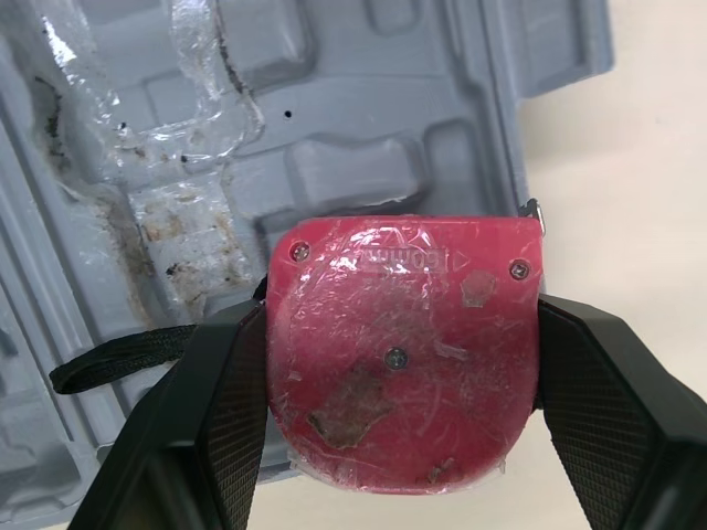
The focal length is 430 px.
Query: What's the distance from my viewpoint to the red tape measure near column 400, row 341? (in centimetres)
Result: Roughly 8.7 cm
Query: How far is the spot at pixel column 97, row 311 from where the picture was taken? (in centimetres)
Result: Roughly 11.6 cm
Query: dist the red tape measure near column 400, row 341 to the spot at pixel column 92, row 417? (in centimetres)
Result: Roughly 9.5 cm
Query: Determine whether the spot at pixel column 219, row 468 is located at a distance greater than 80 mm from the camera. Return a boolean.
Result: False
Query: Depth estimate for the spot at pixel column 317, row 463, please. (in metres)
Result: Roughly 0.087 m
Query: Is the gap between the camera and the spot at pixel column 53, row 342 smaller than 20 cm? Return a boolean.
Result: True
